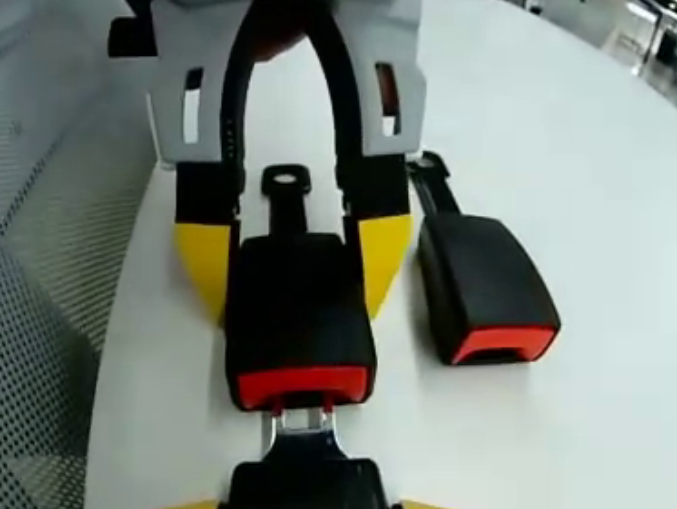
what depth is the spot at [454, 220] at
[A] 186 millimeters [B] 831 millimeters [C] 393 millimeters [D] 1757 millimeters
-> [A]
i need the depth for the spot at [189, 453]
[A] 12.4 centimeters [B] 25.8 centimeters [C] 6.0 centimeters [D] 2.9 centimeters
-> [A]
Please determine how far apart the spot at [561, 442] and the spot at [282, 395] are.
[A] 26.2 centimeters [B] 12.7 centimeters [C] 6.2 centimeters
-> [B]
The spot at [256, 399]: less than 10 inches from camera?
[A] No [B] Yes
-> [B]
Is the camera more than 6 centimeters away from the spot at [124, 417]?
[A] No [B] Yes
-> [B]
